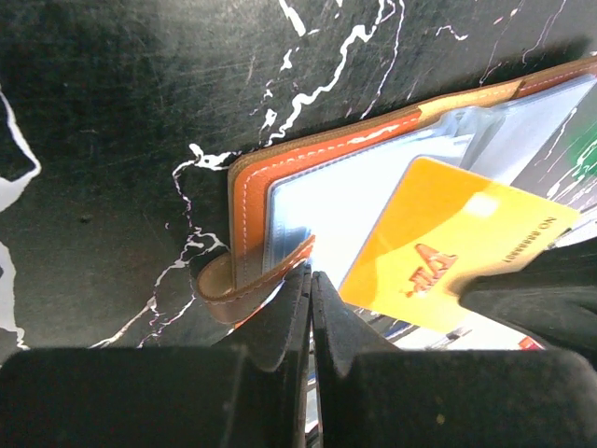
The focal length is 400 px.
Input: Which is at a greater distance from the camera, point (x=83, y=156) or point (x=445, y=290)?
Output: point (x=445, y=290)
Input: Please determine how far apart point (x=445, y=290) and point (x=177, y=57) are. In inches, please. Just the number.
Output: 5.1
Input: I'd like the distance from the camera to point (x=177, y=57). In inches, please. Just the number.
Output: 2.7
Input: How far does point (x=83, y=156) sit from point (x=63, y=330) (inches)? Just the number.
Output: 2.4
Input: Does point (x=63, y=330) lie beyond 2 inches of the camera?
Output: Yes
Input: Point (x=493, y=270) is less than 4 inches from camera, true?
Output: No
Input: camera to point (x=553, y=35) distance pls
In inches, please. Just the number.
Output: 5.0
